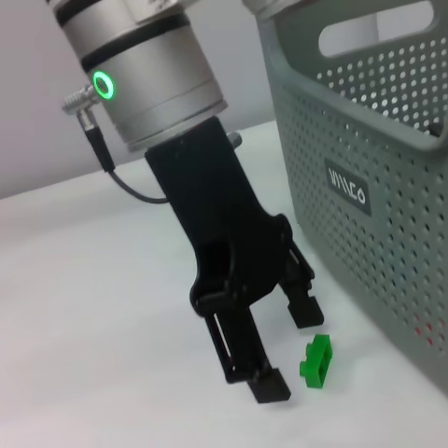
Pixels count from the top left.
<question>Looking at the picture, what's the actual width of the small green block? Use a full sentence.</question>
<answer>A grasp on the small green block requires a jaw opening of about 1.6 cm.</answer>
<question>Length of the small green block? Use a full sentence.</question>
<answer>The length of the small green block is about 3.3 cm.</answer>
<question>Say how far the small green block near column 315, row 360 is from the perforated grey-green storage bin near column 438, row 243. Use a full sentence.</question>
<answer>A straight line from the small green block to the perforated grey-green storage bin would be 11.8 cm long.</answer>
